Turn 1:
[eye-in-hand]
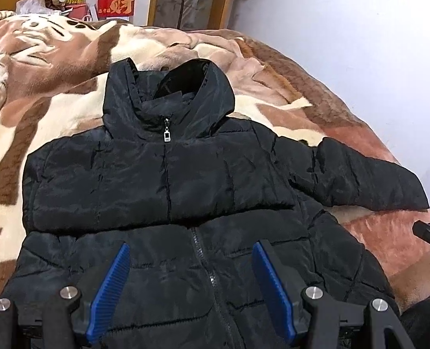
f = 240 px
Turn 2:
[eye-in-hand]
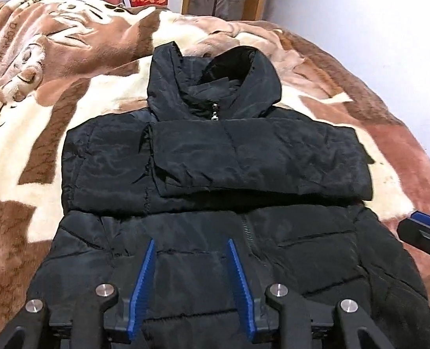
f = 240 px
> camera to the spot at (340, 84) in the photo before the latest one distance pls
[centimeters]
139.8 centimeters
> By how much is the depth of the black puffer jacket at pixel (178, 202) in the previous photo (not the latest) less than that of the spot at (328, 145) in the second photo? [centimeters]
5.3 centimeters
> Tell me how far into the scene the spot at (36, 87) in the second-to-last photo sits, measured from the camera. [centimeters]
48.5 centimeters
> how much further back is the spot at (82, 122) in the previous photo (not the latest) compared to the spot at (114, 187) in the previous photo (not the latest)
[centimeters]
14.8 centimeters
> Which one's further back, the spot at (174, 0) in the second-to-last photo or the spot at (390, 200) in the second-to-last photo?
The spot at (174, 0) in the second-to-last photo
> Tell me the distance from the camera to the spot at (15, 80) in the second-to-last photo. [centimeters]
44.1 centimeters
